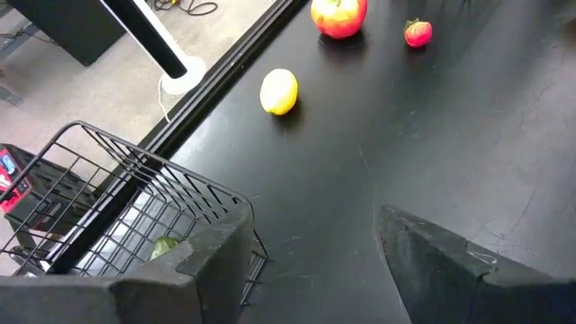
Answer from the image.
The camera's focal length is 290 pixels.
please estimate depth for point (135, 206)
Measure in inches. Reply in plain English.

The photo places point (135, 206) at a depth of 16.2 inches.

what is distance of point (191, 86) to the camera
Measure in inches. Reply in plain English.

Point (191, 86) lies at roughly 69.2 inches from the camera.

Let me know the depth of point (466, 38). Measure in inches. Reply in plain English.

The distance from the camera to point (466, 38) is 15.3 inches.

Which of point (166, 78) and point (324, 189) is at the greater distance from the camera? Reply in plain English.

Comparing point (166, 78) with point (324, 189), the object at greater depth is point (166, 78).

